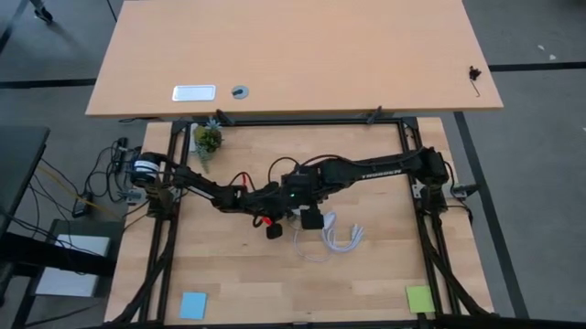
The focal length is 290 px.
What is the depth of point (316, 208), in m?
0.834
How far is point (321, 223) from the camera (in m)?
0.807
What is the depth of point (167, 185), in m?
0.699
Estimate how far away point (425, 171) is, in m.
0.663
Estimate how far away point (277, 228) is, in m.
0.917
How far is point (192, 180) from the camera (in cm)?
73.4
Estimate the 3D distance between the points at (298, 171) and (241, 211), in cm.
20.4
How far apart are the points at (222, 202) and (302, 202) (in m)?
0.226
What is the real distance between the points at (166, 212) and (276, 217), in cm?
34.7
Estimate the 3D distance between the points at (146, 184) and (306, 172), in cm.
42.2
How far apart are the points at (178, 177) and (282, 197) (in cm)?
32.6
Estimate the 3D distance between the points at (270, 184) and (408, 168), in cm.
48.0
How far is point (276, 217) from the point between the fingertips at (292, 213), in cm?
9.6
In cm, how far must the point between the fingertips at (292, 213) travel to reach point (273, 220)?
9.8
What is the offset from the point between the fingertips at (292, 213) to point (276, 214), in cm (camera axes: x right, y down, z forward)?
-5.3, -1.2, -9.0
